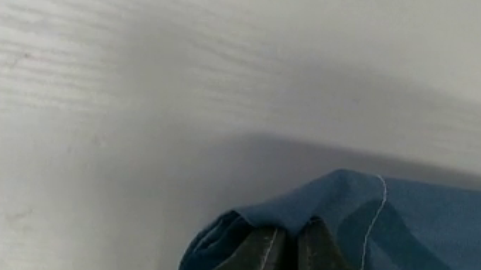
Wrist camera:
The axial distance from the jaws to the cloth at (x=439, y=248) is 5 cm.
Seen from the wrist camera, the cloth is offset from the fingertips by 6 cm right.
